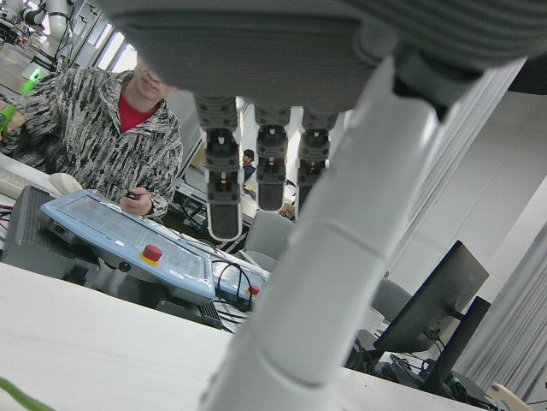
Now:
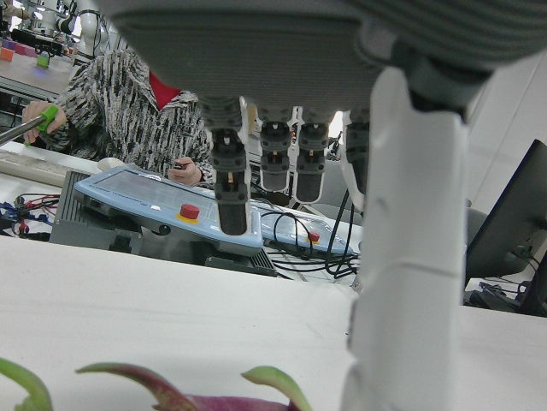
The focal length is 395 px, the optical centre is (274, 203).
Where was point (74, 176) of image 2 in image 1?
[33, 192]
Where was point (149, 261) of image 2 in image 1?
[112, 300]
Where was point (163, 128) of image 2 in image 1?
[121, 152]
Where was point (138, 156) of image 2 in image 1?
[88, 173]
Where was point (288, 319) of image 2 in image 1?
hidden
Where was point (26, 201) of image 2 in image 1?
out of view
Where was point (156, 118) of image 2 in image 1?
[116, 140]
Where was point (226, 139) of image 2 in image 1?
moved
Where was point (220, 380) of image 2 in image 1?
out of view
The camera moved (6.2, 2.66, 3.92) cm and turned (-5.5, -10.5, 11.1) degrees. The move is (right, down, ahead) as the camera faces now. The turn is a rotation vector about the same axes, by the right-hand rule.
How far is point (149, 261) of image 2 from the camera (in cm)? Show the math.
Same point in image 1: (112, 300)
Lens distortion: small
Without the rotation = (112, 300) rotated by (5.5, 10.5, -11.1) degrees = (210, 277)
Shift in x = 210 - 149 = 61 px
Pixels from centre = 210 - 274 = -64 px
Depth = (focal length * move right - pixels from centre * move ahead) / shift = (395 * 6.2 - (-64) * 3.92) / 61 = (2449 - (-250.88)) / 61 = 2699.88 / 61 = 44.3 cm
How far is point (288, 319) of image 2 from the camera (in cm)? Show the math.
Same point in image 1: hidden, so can't triangulate
Depth ~ 42.3 cm
